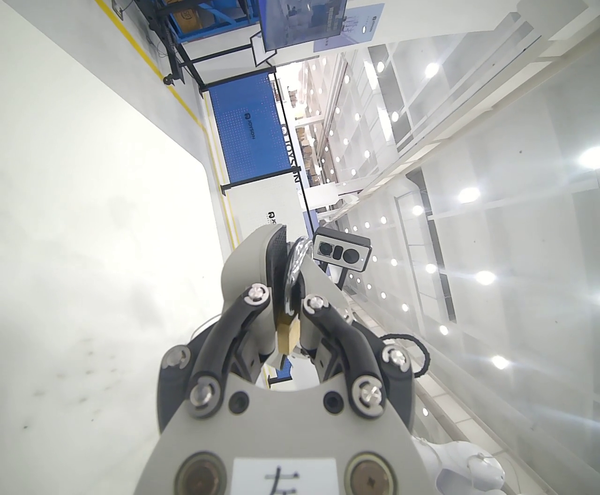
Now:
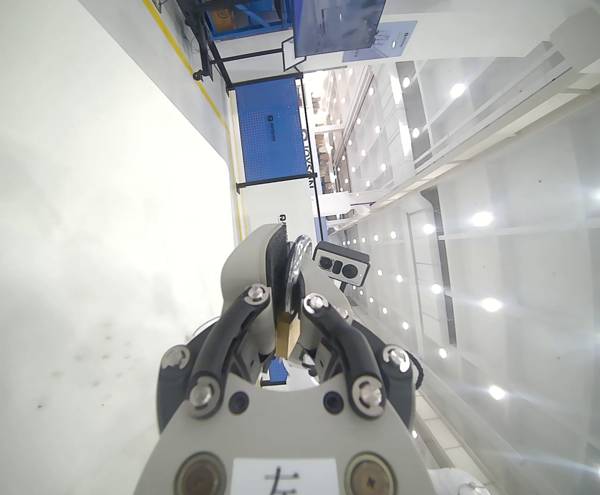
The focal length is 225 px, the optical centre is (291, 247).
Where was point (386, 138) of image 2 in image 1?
[367, 125]
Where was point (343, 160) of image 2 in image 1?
[326, 151]
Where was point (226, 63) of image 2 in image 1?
[196, 65]
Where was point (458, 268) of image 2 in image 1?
[449, 245]
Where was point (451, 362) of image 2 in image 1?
[453, 337]
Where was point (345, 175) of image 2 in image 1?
[330, 166]
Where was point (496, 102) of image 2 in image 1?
[470, 78]
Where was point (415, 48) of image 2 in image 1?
[384, 31]
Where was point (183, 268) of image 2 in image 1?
[165, 275]
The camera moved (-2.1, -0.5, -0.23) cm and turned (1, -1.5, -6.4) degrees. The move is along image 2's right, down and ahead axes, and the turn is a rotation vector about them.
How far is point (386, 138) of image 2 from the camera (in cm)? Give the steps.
Same point in image 1: (367, 125)
Lens distortion: small
With the camera's turn undone = (367, 125) rotated by (-1, 1.5, 6.4) degrees = (386, 138)
Disparity in x = 386 − 386 = 0 px, too small to triangulate
Estimated depth ≈ 727.4 cm
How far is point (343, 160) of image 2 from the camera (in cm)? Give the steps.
Same point in image 1: (326, 151)
Lens distortion: small
With the camera's turn undone = (326, 151) rotated by (-1, 1.5, 6.4) degrees = (342, 160)
Disparity in x = 342 − 343 = -1 px, too small to triangulate
Estimated depth ≈ 863.4 cm
